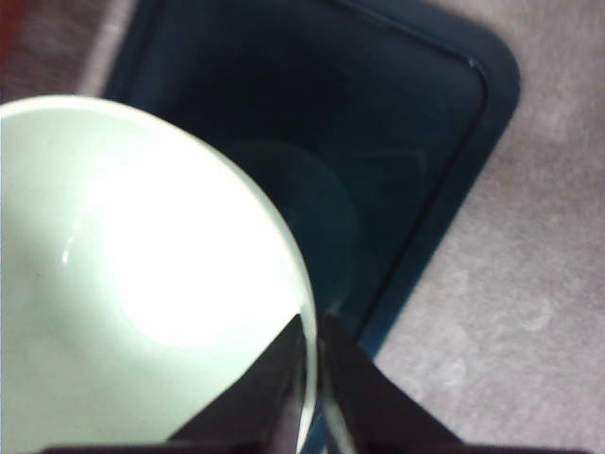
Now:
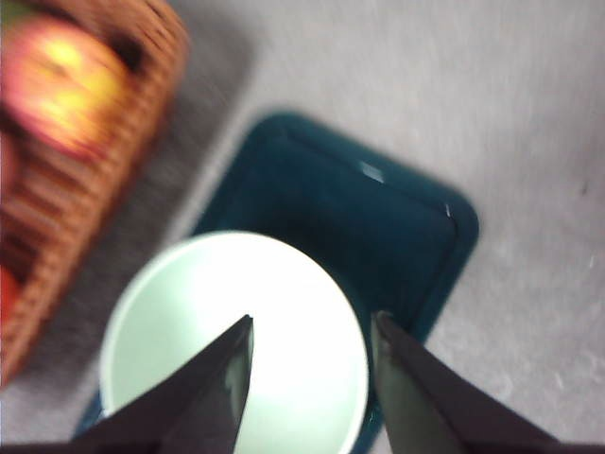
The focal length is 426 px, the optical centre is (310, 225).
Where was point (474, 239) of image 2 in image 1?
[511, 107]
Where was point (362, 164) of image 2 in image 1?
out of view
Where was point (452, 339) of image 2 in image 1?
[469, 252]
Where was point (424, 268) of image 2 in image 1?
[433, 153]
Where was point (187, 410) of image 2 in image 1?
on the gripper
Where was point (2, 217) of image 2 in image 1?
out of view
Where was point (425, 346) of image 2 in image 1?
[431, 263]
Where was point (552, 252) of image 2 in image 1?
out of view
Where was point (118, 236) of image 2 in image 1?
out of view
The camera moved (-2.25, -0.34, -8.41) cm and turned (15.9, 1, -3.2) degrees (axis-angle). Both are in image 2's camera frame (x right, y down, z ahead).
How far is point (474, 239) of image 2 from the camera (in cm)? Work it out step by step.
In image 1: (511, 107)
Lens distortion: small
Corrected for the turn = (511, 107) rotated by (-15.9, -1, 3.2) degrees = (498, 239)
Parallax in x = 498 - 474 = 24 px
Pixels from centre = 498 - 310 = 188 px
Depth = (focal length * move right - pixels from centre * move ahead) / parallax = (426 * (-2.25) - 188 * (-8.41)) / 24 = (-958.5 - (-1581.08)) / 24 = 622.58 / 24 = 25.9 cm
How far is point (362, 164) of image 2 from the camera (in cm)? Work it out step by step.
In image 1: out of view, so can't triangulate
Estimated depth: about 27.6 cm
